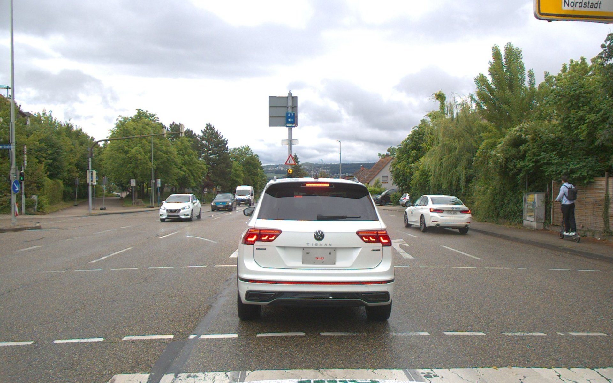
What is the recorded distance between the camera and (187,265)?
35.2 ft

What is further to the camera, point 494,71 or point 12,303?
point 494,71

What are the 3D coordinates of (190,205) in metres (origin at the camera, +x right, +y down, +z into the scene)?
(-6.73, 0.91, 28.73)

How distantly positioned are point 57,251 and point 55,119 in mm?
46390

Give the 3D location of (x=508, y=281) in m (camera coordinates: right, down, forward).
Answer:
(3.49, 1.57, 9.14)

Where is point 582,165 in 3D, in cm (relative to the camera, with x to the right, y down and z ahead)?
(936, -74, 1782)

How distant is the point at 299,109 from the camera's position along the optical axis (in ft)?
116

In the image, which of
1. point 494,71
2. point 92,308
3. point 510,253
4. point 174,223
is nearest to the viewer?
point 92,308

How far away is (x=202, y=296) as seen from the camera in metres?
7.46

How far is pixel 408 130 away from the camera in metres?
49.0

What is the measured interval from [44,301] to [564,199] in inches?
597

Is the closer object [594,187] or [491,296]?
[491,296]

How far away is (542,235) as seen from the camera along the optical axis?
17.9m

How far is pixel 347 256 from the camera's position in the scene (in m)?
5.42

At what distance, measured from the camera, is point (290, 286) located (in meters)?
5.33

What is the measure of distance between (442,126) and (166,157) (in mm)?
40107

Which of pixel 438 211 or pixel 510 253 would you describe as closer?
pixel 510 253

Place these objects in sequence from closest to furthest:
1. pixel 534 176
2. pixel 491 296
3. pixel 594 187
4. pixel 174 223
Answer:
pixel 491 296 → pixel 594 187 → pixel 534 176 → pixel 174 223

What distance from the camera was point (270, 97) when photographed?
35.7m

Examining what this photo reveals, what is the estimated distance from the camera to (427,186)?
42062 mm

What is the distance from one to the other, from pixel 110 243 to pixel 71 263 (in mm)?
4593

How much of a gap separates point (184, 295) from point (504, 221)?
2026 cm

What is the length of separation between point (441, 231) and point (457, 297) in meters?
13.5
